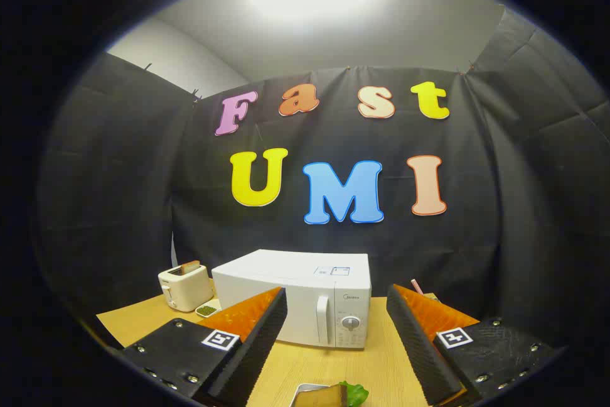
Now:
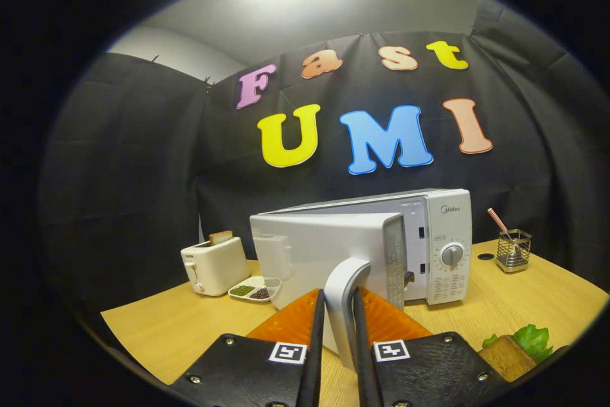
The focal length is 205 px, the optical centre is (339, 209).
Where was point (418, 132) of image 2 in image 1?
[375, 190]
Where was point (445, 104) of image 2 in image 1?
[409, 161]
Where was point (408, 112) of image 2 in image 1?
[369, 168]
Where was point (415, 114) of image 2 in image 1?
[375, 171]
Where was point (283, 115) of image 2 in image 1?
[254, 154]
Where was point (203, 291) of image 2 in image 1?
[176, 307]
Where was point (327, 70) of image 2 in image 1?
[303, 109]
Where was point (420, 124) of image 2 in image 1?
[378, 182]
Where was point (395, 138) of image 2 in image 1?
[351, 194]
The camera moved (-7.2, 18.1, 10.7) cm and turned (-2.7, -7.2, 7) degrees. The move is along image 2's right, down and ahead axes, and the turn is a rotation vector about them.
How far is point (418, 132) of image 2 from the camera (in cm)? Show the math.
In image 1: (375, 190)
Lens distortion: too large to triangulate
Depth: about 68.4 cm
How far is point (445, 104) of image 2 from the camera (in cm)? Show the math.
In image 1: (409, 161)
Lens distortion: too large to triangulate
Depth: about 65.4 cm
